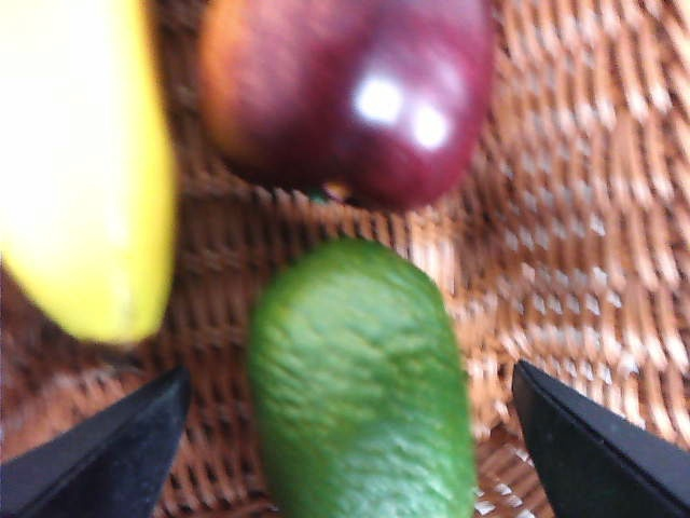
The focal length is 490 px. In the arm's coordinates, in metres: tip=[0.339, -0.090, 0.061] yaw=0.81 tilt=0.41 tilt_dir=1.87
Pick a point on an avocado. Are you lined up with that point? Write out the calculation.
Avocado: pixel (361, 400)
Where the gripper would land: (357, 377)
Offset right in the picture ≈ -0.003 m
Offset up in the picture ≈ 0.000 m
Picture right, in the arm's axes = (cos(yaw), sin(yaw)) = (cos(0.81), sin(0.81)) = (0.689, 0.724)
Picture up, in the arm's axes = (-sin(yaw), cos(yaw)) = (-0.724, 0.689)
Move = offset right × picture right + offset up × picture up = -0.003 × (0.689, 0.724) + 0.000 × (-0.724, 0.689) = (-0.002, -0.002) m
Goal = tip + move = (0.339, -0.090) + (-0.002, -0.002) = (0.337, -0.092) m
Distance to move = √((-0.002)² + (-0.002)²) = 0.003 m
Lined up (within 0.02 m)? 0.003 < 0.02, so yes
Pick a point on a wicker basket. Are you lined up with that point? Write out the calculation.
Wicker basket: pixel (561, 216)
Where the gripper would land: (357, 377)
Offset right in the picture ≈ 0.058 m
Offset up in the picture ≈ 0.041 m
Picture right, in the arm's axes = (cos(yaw), sin(yaw)) = (cos(0.81), sin(0.81)) = (0.689, 0.724)
Picture up, in the arm's axes = (-sin(yaw), cos(yaw)) = (-0.724, 0.689)
Move = offset right × picture right + offset up × picture up = 0.058 × (0.689, 0.724) + 0.041 × (-0.724, 0.689) = (0.010, 0.070) m
Goal = tip + move = (0.339, -0.090) + (0.010, 0.070) = (0.349, -0.020) m
Distance to move = √(0.010² + 0.070²) = 0.071 m
Lined up (within 0.02 m)? 0.071 ≥ 0.02, so no
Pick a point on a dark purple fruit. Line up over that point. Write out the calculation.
Dark purple fruit: pixel (356, 97)
Where the gripper would land: (357, 377)
Offset right in the picture ≈ -0.006 m
Offset up in the picture ≈ 0.060 m
Picture right, in the arm's axes = (cos(yaw), sin(yaw)) = (cos(0.81), sin(0.81)) = (0.689, 0.724)
Picture up, in the arm's axes = (-sin(yaw), cos(yaw)) = (-0.724, 0.689)
Move = offset right × picture right + offset up × picture up = -0.006 × (0.689, 0.724) + 0.060 × (-0.724, 0.689) = (-0.048, 0.037) m
Goal = tip + move = (0.339, -0.090) + (-0.048, 0.037) = (0.291, -0.053) m
Distance to move = √((-0.048)² + 0.037²) = 0.061 m
Lined up before the move (within 0.02 m)? 0.061 ≥ 0.02, so no
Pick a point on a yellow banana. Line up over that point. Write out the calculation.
Yellow banana: pixel (76, 162)
Where the gripper would land: (357, 377)
Offset right in the picture ≈ -0.060 m
Offset up in the picture ≈ 0.050 m
Picture right, in the arm's axes = (cos(yaw), sin(yaw)) = (cos(0.81), sin(0.81)) = (0.689, 0.724)
Picture up, in the arm's axes = (-sin(yaw), cos(yaw)) = (-0.724, 0.689)
Move = offset right × picture right + offset up × picture up = -0.060 × (0.689, 0.724) + 0.050 × (-0.724, 0.689) = (-0.078, -0.009) m
Goal = tip + move = (0.339, -0.090) + (-0.078, -0.009) = (0.261, -0.099) m
Distance to move = √((-0.078)² + (-0.009)²) = 0.079 m
Lined up before the move (within 0.02 m)? 0.079 ≥ 0.02, so no
